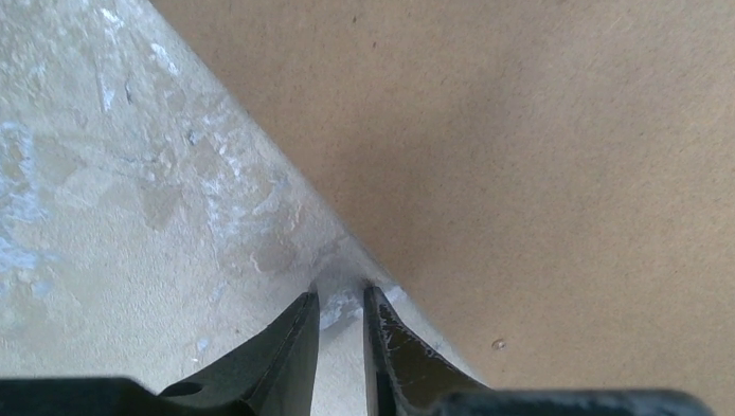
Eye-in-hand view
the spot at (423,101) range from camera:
122 mm
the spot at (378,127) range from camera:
125 mm
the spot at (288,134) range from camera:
125 mm
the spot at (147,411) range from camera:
36 mm
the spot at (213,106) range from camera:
121 mm
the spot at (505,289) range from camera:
150 mm
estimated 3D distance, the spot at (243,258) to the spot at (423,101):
72 mm
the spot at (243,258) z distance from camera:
141 mm
